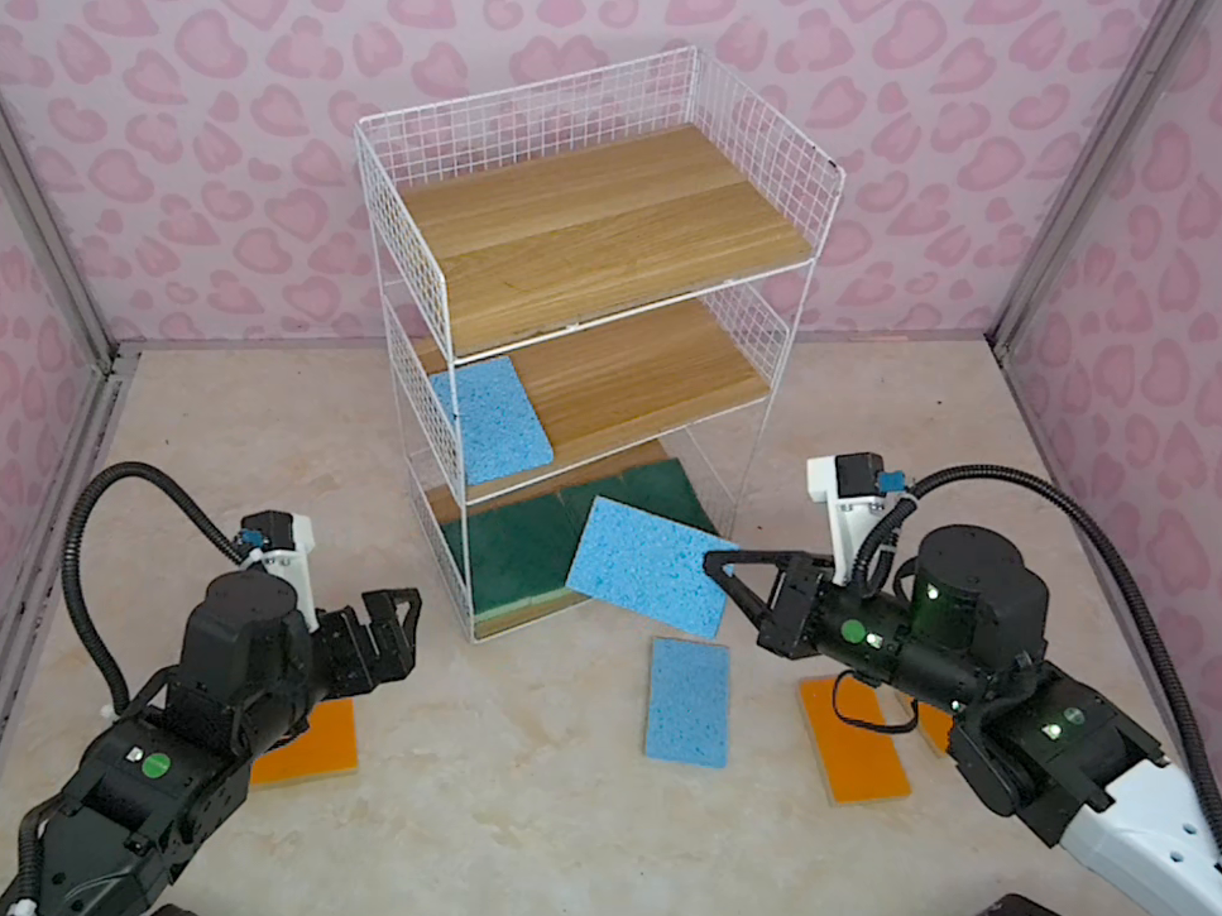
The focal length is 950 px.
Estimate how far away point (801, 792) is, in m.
0.863
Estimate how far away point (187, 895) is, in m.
0.817
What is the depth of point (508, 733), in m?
0.907
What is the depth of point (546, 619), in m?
0.974
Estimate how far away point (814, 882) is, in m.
0.819
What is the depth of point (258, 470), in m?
1.110
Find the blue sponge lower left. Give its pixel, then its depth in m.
(501, 428), 0.804 m
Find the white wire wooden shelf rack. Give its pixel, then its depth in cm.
(578, 274), 70.0 cm
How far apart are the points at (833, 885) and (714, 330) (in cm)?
50.1
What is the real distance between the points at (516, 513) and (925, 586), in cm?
52.5
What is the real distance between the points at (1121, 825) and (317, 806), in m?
0.630
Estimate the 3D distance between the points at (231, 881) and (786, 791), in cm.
50.1
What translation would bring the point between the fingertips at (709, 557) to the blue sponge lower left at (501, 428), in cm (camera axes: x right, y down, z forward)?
-16.0, -9.8, 8.0
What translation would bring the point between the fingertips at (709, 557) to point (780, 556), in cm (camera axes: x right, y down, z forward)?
3.9, -0.8, -5.2
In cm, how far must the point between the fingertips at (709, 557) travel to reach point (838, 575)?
10.9
